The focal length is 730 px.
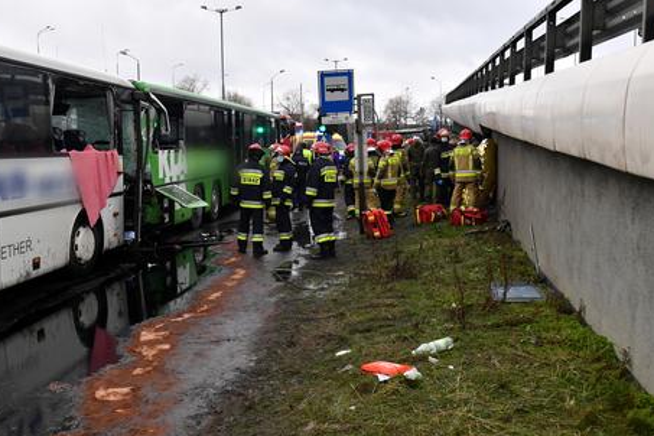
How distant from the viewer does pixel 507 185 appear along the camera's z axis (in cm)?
1151

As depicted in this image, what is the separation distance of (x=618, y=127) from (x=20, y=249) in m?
6.52

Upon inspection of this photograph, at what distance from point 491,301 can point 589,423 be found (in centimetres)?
279

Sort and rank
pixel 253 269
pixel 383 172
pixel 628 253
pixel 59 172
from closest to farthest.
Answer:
1. pixel 628 253
2. pixel 59 172
3. pixel 253 269
4. pixel 383 172

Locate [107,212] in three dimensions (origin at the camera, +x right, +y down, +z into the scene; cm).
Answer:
(-324, -7, 1067)

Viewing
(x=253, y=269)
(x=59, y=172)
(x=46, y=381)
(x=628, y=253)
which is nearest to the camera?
(x=628, y=253)

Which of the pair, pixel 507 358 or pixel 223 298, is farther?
pixel 223 298

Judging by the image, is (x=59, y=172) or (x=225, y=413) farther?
(x=59, y=172)

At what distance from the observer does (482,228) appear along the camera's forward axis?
467 inches

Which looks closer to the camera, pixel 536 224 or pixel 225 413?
pixel 225 413

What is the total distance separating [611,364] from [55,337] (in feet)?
17.1

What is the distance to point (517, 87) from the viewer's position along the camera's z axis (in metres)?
8.72

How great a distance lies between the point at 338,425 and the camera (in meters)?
4.47

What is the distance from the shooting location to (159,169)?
511 inches

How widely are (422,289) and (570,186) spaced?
221 cm

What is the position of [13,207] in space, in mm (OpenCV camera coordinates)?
(-3463, -120, 7937)

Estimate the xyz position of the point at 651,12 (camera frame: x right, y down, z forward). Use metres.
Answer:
(2.12, -1.34, 4.88)

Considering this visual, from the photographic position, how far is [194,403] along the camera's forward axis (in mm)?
5351

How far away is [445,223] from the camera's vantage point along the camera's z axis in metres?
13.7

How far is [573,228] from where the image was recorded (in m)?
6.41

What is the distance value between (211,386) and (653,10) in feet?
13.6

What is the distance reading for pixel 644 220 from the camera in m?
4.36

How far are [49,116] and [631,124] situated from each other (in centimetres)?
718
